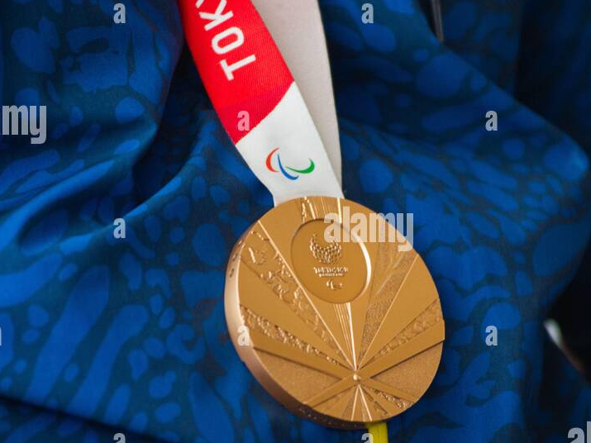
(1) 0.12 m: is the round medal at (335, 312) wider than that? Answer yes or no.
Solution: no
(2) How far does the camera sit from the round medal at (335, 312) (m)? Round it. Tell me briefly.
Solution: Seen from the camera, the round medal at (335, 312) lies at a depth of 0.59 m.
